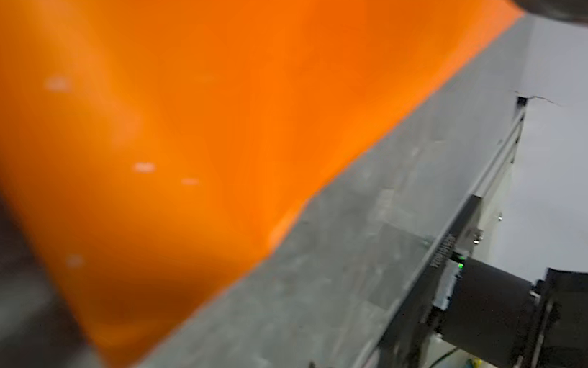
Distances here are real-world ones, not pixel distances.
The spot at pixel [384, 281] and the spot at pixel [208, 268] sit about 18.2 cm from each other.
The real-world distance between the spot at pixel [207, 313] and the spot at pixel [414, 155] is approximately 14.8 cm.
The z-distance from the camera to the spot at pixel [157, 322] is 9.8 cm.
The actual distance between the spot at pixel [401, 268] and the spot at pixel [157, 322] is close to 21.2 cm.
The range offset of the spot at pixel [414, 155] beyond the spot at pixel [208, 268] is 14.6 cm.
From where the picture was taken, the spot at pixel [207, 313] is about 13.0 cm away.
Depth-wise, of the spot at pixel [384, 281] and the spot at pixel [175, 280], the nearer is the spot at pixel [175, 280].
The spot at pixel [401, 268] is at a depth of 28.9 cm.
